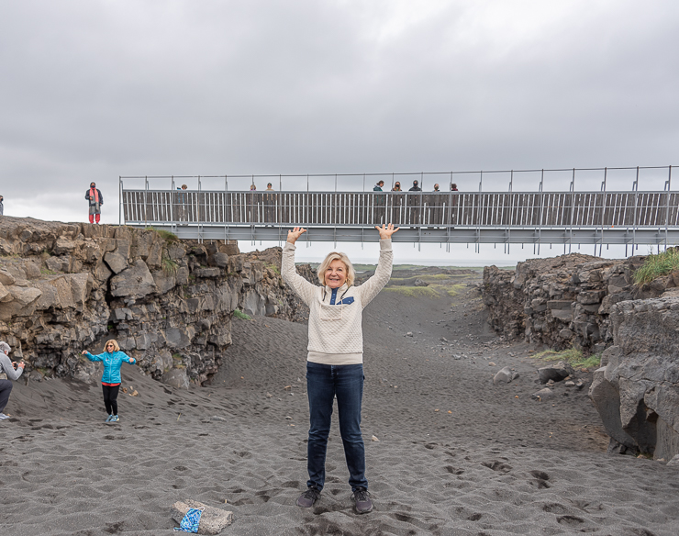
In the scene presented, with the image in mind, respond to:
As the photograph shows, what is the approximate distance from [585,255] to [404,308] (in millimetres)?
15751

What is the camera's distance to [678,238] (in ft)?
45.0

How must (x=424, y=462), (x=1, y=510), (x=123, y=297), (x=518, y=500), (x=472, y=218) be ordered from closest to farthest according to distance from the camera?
(x=1, y=510)
(x=518, y=500)
(x=424, y=462)
(x=123, y=297)
(x=472, y=218)

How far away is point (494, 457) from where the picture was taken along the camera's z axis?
20.4ft

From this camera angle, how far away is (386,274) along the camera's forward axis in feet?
12.5

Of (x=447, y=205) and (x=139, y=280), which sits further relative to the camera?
(x=447, y=205)

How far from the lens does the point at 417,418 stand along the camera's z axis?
10.3 metres

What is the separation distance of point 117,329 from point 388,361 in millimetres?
10659

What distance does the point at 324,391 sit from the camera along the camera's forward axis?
11.4ft

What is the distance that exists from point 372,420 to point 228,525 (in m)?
7.03

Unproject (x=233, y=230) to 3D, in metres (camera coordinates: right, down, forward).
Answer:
(-3.87, -1.36, 14.64)

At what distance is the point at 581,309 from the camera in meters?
15.2

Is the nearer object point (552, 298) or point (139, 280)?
point (139, 280)

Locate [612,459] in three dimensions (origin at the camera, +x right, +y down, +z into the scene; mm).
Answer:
(4116, 2884, 6039)

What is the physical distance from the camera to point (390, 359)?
17500 millimetres

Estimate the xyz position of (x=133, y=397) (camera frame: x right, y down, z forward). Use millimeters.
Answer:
(-4733, 2983, 9203)

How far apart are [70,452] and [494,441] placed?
7.24 meters

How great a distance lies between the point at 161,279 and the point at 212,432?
5.71 metres

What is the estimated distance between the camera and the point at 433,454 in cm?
642

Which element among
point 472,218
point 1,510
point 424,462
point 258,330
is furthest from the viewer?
point 258,330

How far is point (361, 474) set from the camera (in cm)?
364

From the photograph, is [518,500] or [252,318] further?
[252,318]

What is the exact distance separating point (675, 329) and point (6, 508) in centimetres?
792
